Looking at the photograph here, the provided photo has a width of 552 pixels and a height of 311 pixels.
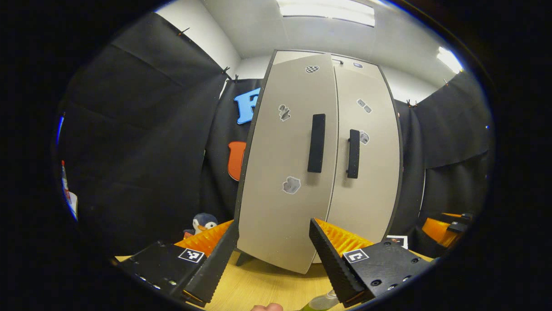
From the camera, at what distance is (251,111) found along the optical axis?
1.211 metres

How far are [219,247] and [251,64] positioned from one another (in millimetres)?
2511

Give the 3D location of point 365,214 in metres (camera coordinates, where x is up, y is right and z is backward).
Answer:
(-0.202, 0.270, -0.340)

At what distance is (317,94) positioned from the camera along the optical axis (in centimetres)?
39.1

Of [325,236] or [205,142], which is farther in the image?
[205,142]

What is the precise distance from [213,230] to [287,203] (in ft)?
0.915

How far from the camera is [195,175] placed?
995mm

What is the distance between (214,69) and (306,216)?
4.661 feet

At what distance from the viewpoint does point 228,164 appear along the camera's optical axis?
3.719ft

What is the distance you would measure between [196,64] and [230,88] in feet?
1.681

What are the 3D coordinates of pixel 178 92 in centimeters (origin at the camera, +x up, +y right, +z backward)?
(48.8, -66.4, -73.5)

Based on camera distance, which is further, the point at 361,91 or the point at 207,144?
the point at 207,144

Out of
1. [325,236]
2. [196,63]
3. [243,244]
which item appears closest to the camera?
[325,236]

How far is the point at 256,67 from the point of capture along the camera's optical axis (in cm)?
182.4

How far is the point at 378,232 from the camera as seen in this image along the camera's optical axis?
31.9cm

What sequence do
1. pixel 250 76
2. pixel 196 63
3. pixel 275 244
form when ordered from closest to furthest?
pixel 275 244 → pixel 196 63 → pixel 250 76

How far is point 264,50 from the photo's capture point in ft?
5.832

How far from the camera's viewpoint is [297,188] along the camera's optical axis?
1.199 ft

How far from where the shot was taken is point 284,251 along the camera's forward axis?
1.091ft

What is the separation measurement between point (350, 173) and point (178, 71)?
45.84 inches

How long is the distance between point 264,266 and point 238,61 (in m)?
2.835

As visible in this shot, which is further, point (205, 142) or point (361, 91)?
point (205, 142)

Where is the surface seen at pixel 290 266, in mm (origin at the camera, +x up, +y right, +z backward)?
(-373, 42, -307)
